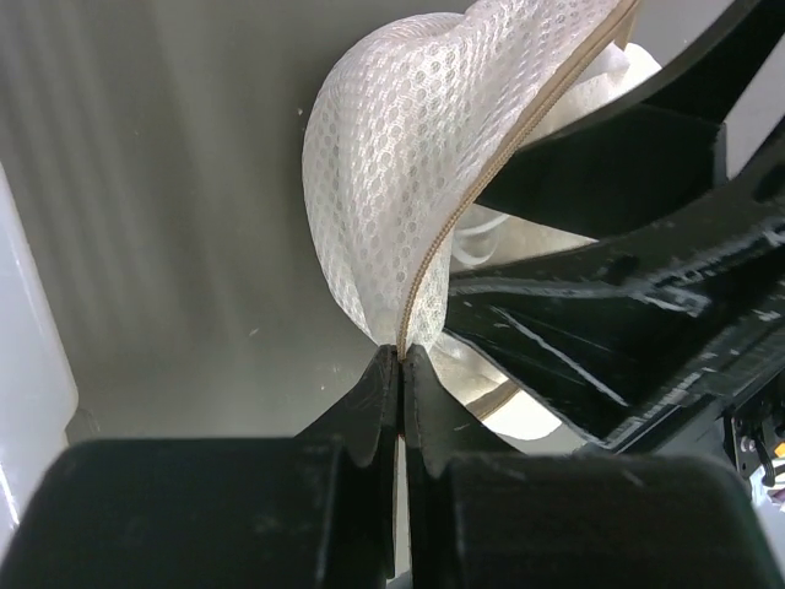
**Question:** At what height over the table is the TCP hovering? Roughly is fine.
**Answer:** ~68 millimetres

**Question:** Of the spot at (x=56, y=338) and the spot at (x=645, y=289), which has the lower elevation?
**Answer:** the spot at (x=56, y=338)

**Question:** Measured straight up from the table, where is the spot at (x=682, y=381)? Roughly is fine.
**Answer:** ~132 millimetres

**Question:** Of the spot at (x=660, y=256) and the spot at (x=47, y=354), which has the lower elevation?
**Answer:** the spot at (x=47, y=354)

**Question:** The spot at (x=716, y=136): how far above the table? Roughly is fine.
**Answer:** ~111 millimetres

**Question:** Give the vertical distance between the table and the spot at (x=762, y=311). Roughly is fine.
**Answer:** ~152 millimetres

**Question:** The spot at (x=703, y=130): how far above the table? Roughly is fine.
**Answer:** ~109 millimetres

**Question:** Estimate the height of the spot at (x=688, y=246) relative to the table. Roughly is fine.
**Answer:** ~141 millimetres

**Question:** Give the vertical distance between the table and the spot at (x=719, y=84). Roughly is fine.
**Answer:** ~116 millimetres

